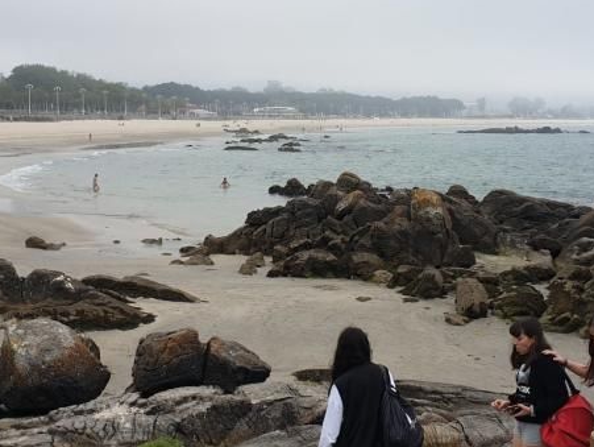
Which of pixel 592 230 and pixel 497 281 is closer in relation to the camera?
pixel 497 281

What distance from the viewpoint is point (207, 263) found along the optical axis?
22667 millimetres

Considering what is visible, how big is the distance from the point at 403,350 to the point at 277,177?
4383 centimetres

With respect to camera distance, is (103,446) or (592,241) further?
(592,241)

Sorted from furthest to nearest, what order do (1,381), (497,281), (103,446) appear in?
(497,281), (1,381), (103,446)

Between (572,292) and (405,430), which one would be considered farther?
(572,292)

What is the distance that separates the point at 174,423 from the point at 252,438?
3.36 ft

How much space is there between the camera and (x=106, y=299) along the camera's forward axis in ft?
49.5

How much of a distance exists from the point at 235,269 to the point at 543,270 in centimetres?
950

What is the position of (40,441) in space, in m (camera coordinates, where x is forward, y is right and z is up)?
(8.52, -3.08, -2.59)

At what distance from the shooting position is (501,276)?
2002 centimetres

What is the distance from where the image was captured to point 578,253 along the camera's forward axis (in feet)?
71.7

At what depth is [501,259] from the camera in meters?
24.8

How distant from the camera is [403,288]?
1958cm

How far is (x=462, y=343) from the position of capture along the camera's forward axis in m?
14.7

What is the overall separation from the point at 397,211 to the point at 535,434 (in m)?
19.2

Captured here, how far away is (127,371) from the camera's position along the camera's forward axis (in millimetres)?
12049

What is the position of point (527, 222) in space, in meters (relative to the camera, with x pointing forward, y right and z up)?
(31.24, 10.55, 0.09)

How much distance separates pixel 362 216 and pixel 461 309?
984 cm

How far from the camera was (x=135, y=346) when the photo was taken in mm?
13378

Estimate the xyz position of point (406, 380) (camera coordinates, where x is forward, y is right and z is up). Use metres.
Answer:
(11.50, 1.81, -2.56)

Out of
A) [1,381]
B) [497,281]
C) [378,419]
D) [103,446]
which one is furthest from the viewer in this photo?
[497,281]

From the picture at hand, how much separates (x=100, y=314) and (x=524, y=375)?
35.1 feet
